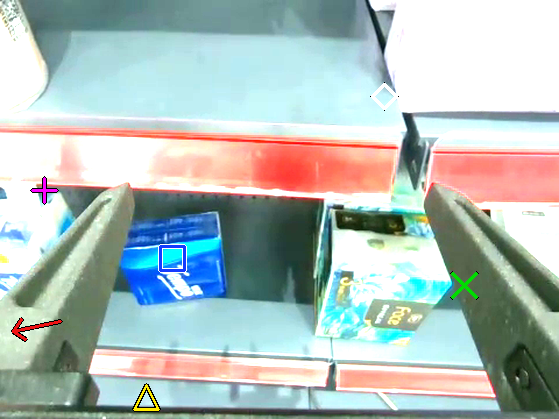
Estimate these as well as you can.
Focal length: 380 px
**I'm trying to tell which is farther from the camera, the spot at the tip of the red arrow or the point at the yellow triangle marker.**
The point at the yellow triangle marker, by depth.

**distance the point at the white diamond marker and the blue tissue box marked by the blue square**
Looks like 0.375 m.

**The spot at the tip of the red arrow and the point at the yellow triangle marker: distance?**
It's about 0.602 m.

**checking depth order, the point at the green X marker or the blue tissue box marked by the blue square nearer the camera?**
The point at the green X marker is closer to the camera.

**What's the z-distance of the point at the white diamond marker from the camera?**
I'd estimate 0.287 m.

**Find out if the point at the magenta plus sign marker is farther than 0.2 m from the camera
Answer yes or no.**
yes

